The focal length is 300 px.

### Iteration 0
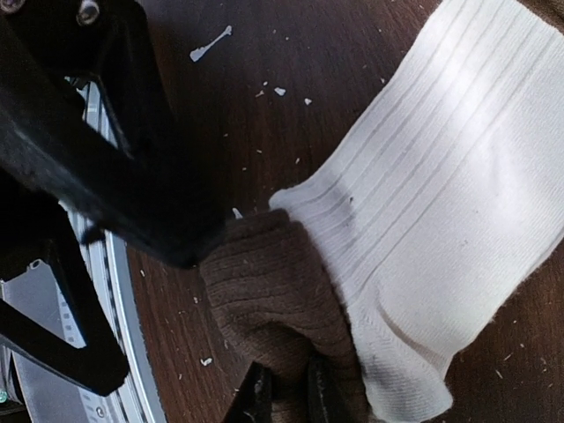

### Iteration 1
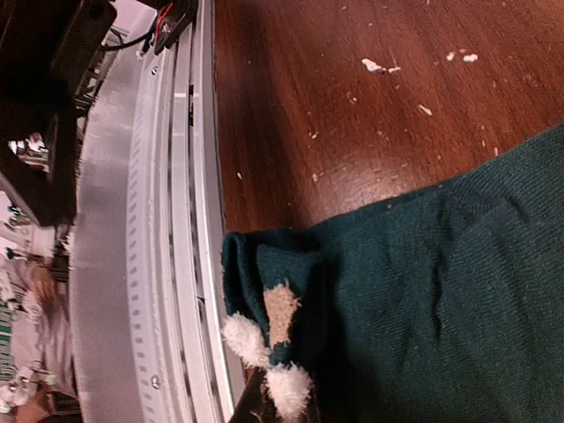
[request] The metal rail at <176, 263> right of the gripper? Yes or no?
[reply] No
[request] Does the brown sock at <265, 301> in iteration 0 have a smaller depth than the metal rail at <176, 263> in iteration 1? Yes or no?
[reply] Yes
